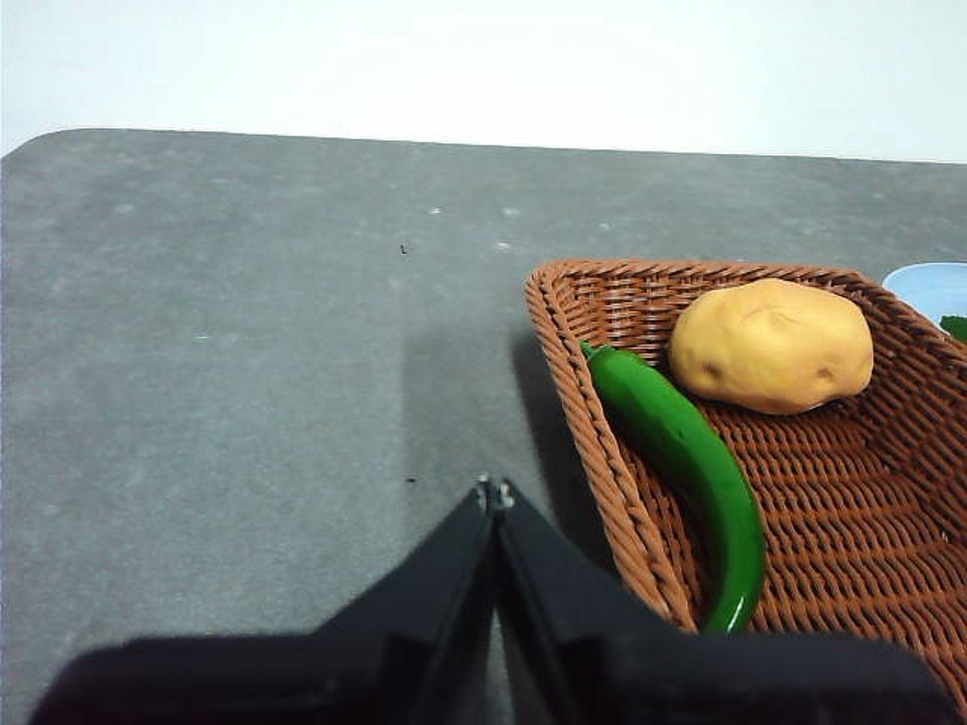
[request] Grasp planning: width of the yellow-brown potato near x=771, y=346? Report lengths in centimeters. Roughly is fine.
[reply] 6 centimeters.
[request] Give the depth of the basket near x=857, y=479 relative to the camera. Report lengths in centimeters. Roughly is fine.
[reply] 31 centimeters.
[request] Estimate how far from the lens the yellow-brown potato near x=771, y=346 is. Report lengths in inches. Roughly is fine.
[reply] 12 inches.
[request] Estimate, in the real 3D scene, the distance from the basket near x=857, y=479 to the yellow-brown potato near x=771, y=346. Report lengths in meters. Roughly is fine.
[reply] 0.07 meters.
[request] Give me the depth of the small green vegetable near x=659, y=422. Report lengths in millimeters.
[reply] 292 millimeters.
